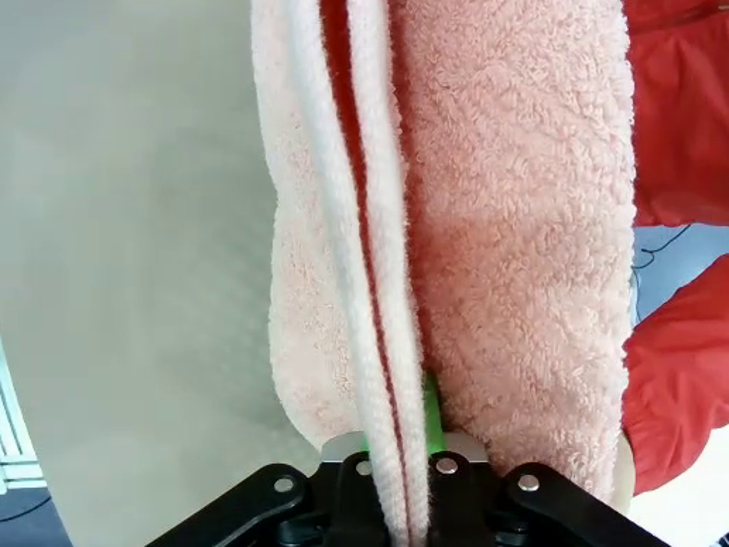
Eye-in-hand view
nearest to cam (pixel (109, 457)|pixel (6, 477))	pixel (109, 457)
distance pixel (150, 510) to pixel (109, 457)	9.0cm
pixel (6, 341) camera distance	45.8cm
distance from pixel (161, 477) to pixel (163, 174)	34.9cm
depth at pixel (150, 510)	54.6cm
depth of pixel (133, 499)	53.7cm
